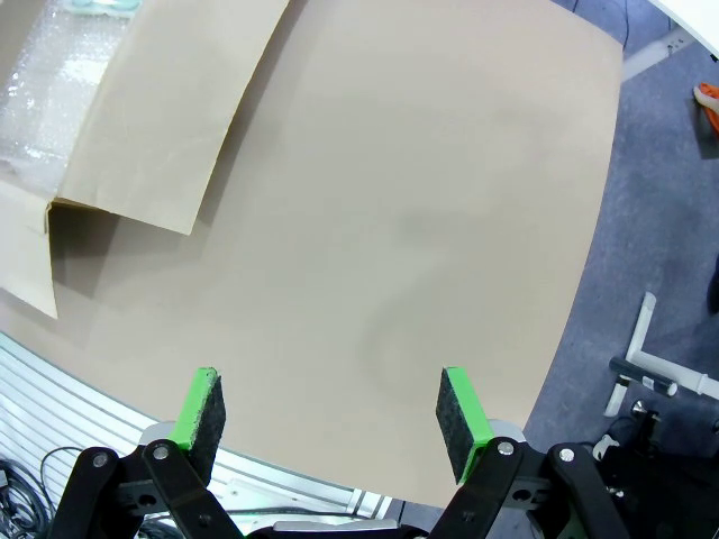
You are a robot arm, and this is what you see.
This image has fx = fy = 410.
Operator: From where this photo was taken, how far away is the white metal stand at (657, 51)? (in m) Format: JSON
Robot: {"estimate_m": 0.589}
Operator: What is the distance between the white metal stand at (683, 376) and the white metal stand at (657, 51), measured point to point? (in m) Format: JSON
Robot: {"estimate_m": 0.984}
